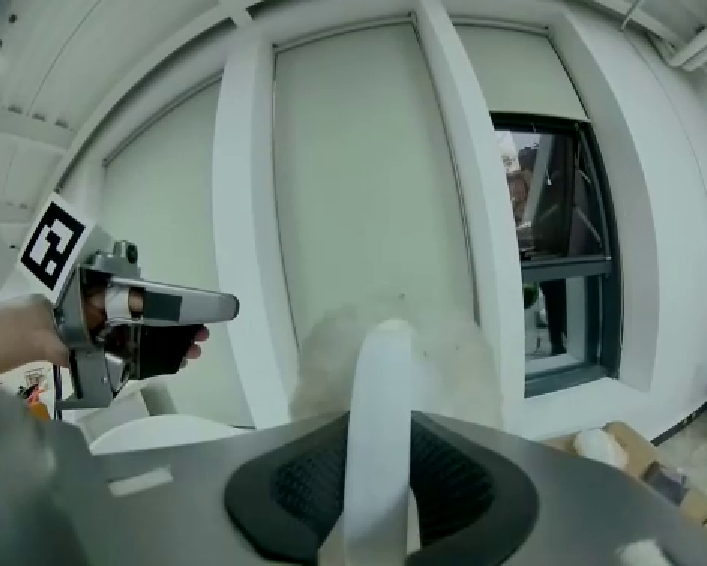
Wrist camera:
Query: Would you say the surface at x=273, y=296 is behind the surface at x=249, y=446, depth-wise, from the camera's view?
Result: Yep.
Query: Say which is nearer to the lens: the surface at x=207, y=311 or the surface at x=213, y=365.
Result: The surface at x=207, y=311.
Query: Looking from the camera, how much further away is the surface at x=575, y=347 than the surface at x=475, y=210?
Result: 22.4 centimeters.
